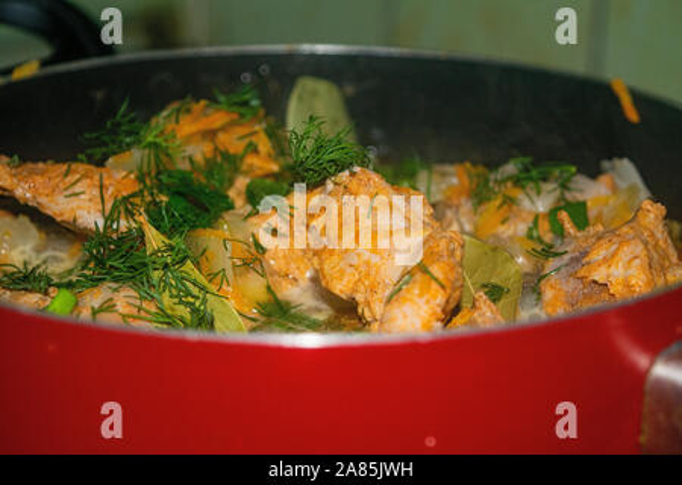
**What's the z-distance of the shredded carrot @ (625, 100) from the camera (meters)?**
0.510

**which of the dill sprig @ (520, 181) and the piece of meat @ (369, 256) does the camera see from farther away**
dill sprig

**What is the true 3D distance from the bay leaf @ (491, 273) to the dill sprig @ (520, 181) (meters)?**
0.103

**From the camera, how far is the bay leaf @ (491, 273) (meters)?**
0.422

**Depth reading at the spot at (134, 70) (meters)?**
0.549

